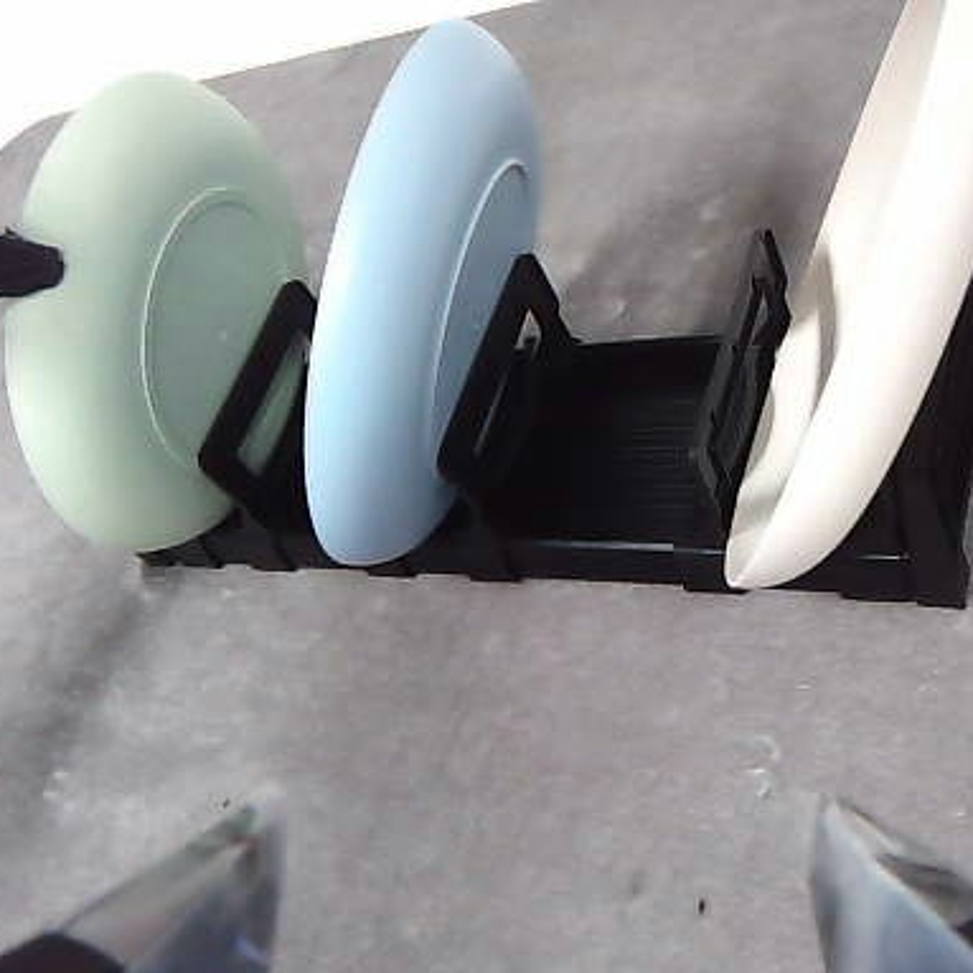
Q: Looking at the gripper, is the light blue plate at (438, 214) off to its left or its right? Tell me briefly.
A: Left, I think.
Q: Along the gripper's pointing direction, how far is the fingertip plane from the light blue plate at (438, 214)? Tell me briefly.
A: Close to 25.3 centimeters.
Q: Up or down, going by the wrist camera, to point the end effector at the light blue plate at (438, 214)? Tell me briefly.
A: Looks like up.
